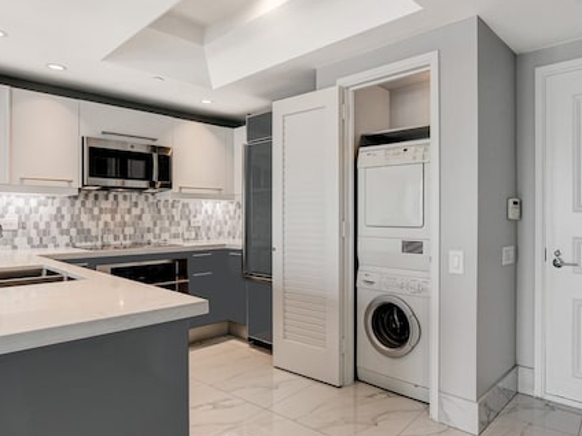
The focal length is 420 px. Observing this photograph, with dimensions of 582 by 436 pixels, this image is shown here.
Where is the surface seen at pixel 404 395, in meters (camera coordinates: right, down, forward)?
(0.74, 1.15, 2.67)

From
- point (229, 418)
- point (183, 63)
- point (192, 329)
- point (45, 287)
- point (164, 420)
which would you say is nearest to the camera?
point (164, 420)

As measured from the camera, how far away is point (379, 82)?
8.91 ft

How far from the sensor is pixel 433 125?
2393mm

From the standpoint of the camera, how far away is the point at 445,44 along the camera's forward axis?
234cm

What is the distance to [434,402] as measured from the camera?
2.36 m

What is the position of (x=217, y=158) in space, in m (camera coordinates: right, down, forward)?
(-0.76, -0.63, 4.59)

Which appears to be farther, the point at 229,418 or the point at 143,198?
the point at 143,198

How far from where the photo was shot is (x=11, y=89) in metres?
3.45

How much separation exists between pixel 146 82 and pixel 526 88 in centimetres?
290

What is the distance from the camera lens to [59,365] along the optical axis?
3.81 feet

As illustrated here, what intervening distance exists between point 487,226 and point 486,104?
0.69 meters

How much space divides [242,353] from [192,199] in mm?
1783

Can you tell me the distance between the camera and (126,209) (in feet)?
14.2

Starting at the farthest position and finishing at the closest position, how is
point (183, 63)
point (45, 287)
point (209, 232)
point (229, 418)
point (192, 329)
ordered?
point (209, 232), point (192, 329), point (183, 63), point (229, 418), point (45, 287)

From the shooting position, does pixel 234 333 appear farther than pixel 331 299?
Yes

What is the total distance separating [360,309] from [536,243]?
1.24m

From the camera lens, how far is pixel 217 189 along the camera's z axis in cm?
458

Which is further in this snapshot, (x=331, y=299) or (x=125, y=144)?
(x=125, y=144)

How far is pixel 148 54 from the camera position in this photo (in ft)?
10.5

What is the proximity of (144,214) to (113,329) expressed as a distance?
3.46 metres

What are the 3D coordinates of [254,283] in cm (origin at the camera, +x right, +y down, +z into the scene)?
(-30, 57, 376)

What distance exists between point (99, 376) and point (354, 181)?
209 centimetres
